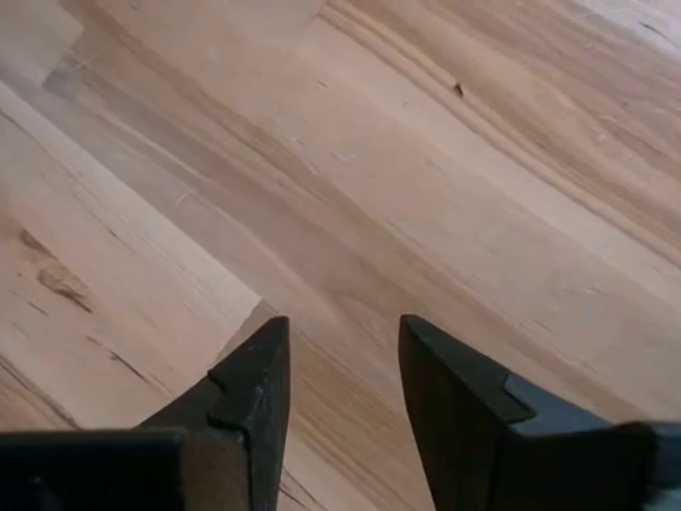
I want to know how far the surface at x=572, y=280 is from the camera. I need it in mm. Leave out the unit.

172

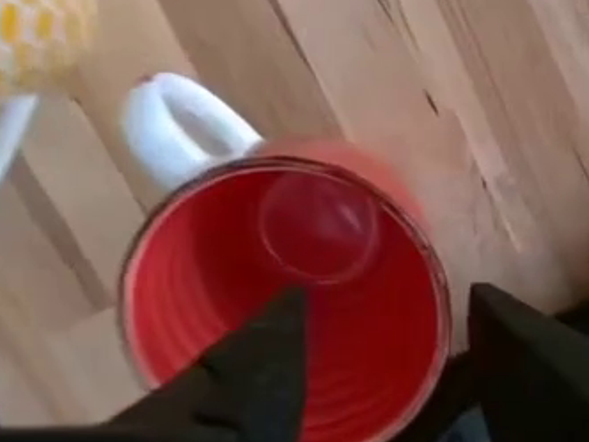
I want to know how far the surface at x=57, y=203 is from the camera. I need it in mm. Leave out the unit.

268

